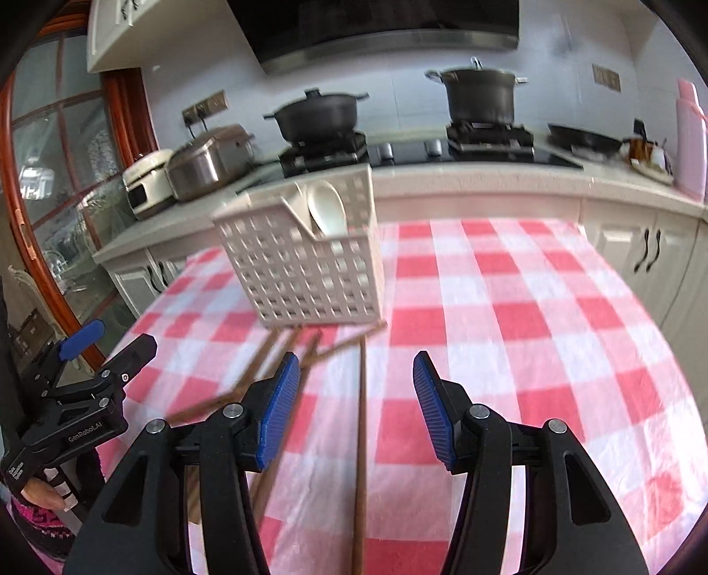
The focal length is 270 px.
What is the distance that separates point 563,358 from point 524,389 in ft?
0.191

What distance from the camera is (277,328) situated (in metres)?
0.309

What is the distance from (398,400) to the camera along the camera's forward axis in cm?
21.1

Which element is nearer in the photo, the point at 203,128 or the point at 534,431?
the point at 534,431

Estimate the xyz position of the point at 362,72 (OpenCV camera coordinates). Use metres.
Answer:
(0.024, -0.801, 0.759)

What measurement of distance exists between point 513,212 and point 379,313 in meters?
0.360

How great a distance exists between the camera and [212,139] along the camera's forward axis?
0.674m

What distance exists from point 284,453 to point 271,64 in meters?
1.090

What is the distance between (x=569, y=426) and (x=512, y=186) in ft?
1.319

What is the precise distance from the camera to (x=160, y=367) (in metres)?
0.287

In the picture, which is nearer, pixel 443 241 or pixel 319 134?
pixel 443 241

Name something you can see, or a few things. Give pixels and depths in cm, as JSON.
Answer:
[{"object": "white spoon", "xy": [326, 208], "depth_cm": 28.0}]

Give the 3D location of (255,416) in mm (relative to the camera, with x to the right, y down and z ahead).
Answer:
(-32, 40, 77)

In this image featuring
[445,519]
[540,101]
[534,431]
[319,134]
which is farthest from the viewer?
[540,101]

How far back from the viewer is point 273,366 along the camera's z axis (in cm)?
26.4

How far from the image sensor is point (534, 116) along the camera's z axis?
723 millimetres

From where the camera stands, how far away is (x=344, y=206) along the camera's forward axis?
288mm

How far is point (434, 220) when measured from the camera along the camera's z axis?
1.577 ft
